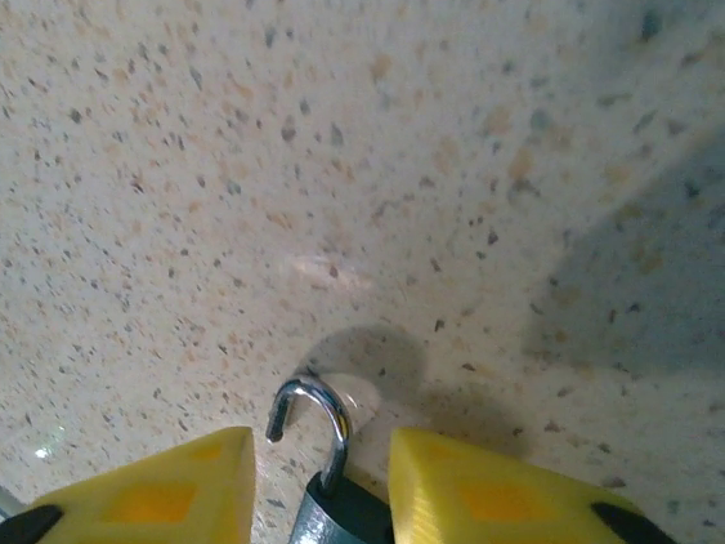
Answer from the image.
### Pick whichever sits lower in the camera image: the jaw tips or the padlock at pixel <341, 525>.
The padlock at pixel <341, 525>.

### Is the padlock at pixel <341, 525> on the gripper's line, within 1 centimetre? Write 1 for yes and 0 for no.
0

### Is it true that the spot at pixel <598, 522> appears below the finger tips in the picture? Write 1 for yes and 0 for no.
1.

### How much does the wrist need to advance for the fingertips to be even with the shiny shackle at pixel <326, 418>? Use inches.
Around 0.7 inches.

